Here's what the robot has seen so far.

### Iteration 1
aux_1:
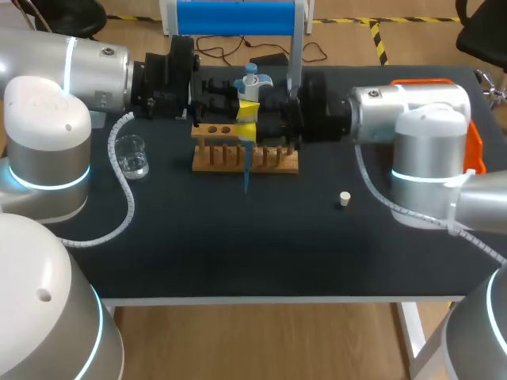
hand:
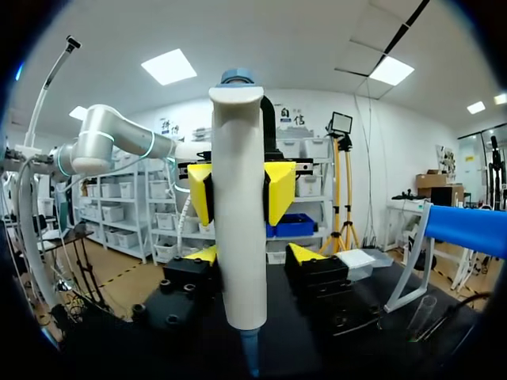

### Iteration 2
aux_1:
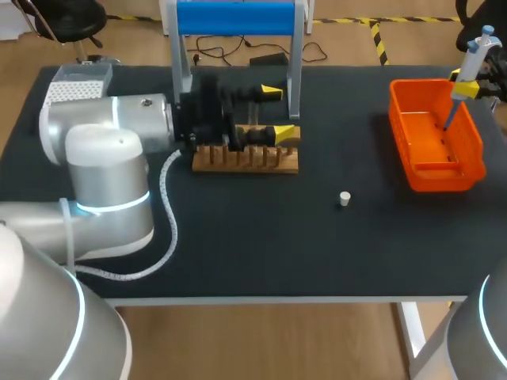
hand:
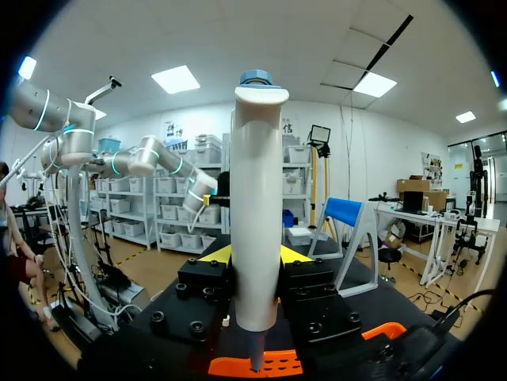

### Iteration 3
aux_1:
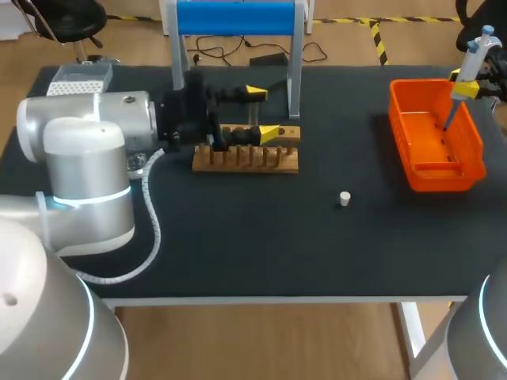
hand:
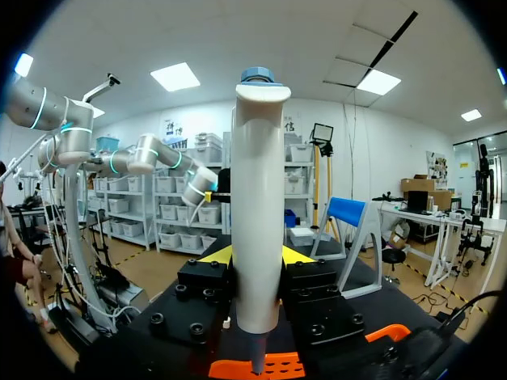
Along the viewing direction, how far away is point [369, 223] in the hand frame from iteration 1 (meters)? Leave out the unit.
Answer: 2.18
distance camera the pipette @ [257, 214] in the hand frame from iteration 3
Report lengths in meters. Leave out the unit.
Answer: 0.08
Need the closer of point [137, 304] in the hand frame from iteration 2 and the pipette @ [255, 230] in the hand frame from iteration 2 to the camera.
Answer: pipette @ [255, 230] in the hand frame from iteration 2
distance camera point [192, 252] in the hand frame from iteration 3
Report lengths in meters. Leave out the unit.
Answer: 2.29
